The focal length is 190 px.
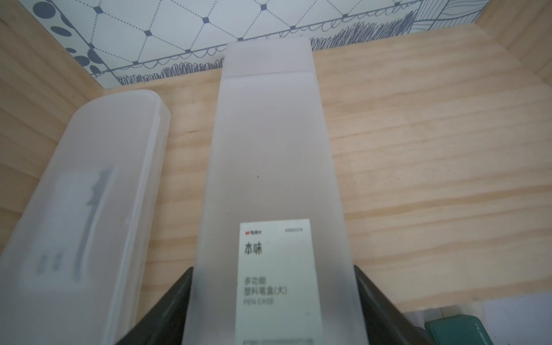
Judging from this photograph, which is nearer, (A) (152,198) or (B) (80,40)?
(A) (152,198)

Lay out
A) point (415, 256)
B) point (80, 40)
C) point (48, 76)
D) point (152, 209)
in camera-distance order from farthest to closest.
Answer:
point (80, 40) > point (48, 76) > point (152, 209) > point (415, 256)

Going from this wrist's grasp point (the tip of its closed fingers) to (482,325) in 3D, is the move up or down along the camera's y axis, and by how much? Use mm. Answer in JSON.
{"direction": "down", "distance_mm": 163}

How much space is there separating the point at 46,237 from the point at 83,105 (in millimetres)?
115

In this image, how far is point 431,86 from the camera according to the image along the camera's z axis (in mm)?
155

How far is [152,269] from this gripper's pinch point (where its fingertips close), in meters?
0.071

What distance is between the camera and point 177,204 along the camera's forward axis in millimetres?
129

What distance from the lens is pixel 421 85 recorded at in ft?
0.512

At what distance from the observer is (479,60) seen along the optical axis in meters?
0.163

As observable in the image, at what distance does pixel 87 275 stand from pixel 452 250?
0.187 metres

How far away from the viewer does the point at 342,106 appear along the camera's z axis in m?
0.154

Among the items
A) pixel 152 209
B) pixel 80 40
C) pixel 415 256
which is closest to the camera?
pixel 415 256

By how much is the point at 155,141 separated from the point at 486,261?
205mm

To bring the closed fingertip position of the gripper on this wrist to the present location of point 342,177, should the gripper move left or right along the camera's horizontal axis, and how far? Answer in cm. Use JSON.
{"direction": "right", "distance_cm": 4.6}

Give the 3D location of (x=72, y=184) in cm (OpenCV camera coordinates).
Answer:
(-12.7, 1.0, 12.3)

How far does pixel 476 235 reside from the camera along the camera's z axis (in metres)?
0.103

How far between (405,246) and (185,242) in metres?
0.125

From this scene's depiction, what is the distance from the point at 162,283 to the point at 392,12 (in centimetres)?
36.8

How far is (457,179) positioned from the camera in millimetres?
118

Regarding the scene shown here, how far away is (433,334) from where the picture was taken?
0.926ft

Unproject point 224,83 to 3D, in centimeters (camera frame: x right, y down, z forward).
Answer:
(-3.5, -5.8, 14.1)

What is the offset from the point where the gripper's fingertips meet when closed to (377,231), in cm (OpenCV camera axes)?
(5.9, -1.7, 1.4)

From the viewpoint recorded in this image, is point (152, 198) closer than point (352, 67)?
Yes

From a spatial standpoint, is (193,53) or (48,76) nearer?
(48,76)

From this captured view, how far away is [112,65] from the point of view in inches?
9.60

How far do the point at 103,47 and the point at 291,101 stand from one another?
250mm

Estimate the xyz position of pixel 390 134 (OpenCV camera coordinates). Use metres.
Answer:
(0.084, -0.022, 0.138)
